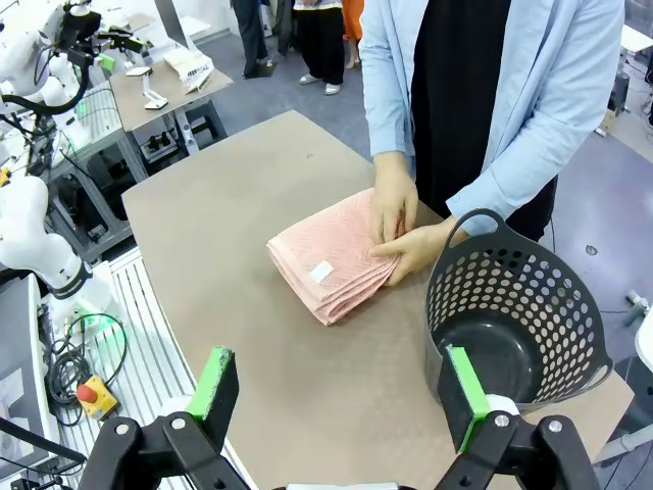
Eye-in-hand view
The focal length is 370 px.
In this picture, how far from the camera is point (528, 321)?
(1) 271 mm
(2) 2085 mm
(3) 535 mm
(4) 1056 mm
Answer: (3) 535 mm
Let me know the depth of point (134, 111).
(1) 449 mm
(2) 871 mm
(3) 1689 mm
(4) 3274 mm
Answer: (3) 1689 mm
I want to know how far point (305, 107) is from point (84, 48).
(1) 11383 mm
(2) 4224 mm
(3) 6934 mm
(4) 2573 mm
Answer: (4) 2573 mm
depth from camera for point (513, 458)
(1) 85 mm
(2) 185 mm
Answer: (1) 85 mm
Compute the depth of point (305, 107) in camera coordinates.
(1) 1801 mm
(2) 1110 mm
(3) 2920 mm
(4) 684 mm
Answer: (3) 2920 mm
